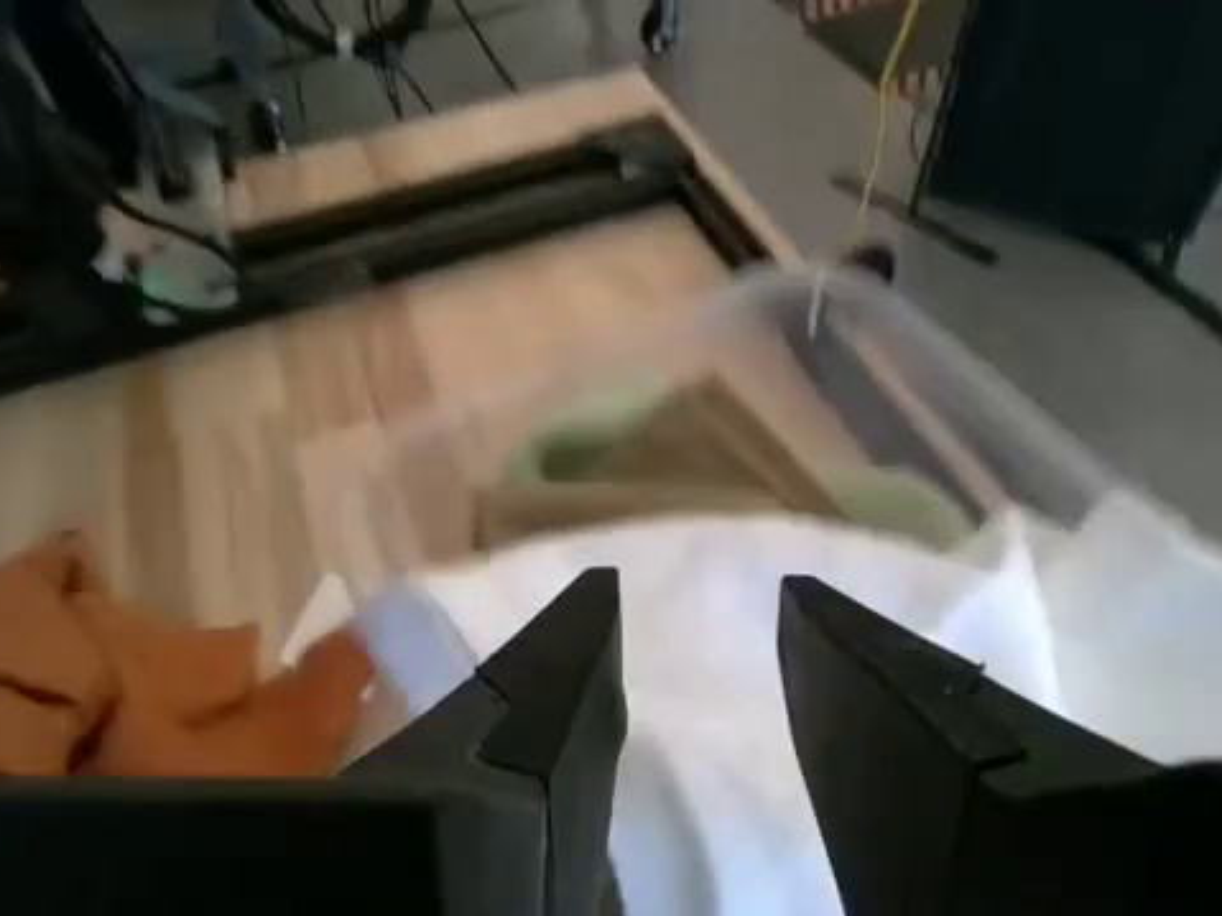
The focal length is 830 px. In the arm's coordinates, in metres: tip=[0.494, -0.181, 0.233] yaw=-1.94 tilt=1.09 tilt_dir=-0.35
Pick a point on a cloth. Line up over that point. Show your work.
Cloth: at (70, 687)
Where the gripper would land: below the image
Offset right in the image ≈ -0.203 m
Offset up in the image ≈ 0.066 m
Image right, in the arm's axes = (cos(yaw), sin(yaw)) = (cos(-1.94), sin(-1.94)) = (-0.361, -0.933)
Image up, in the arm's axes = (-sin(yaw), cos(yaw)) = (0.933, -0.361)
Move = offset right × image right + offset up × image up = -0.203 × (-0.361, -0.933) + 0.066 × (0.933, -0.361) = (0.135, 0.166) m
Goal = tip + move = (0.494, -0.181) + (0.135, 0.166) = (0.629, -0.015) m
Distance to move = √(0.135² + 0.166²) = 0.214 m
Lined up before moving (within 0.02 m)? 0.214 ≥ 0.02, so no
